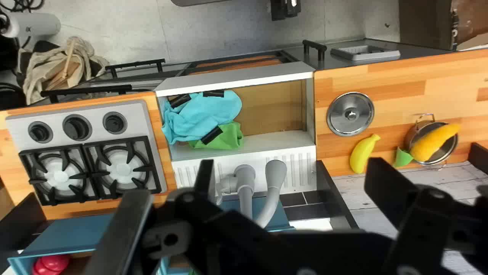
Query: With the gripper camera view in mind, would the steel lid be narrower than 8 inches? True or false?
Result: True
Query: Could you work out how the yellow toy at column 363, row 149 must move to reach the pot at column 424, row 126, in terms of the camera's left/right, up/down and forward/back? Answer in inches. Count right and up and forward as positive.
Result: (4.9, 2.0, -0.6)
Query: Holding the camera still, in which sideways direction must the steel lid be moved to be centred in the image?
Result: left
